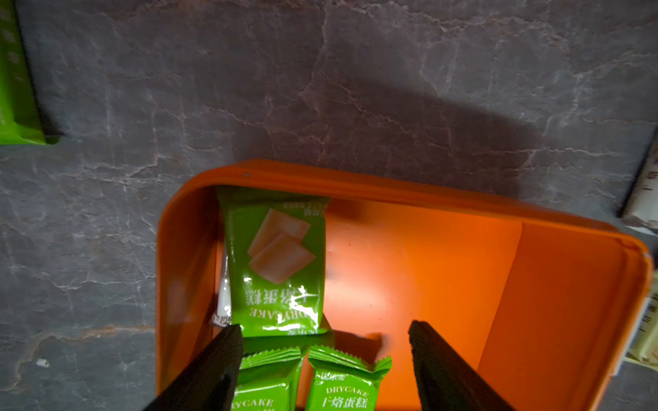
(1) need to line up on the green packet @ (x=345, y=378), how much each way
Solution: 1.1cm to the right, then 6.4cm down
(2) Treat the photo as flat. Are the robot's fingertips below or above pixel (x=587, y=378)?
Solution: above
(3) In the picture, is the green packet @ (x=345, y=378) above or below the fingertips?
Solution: below
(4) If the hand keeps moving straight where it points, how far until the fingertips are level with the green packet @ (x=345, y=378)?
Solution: 1.7cm
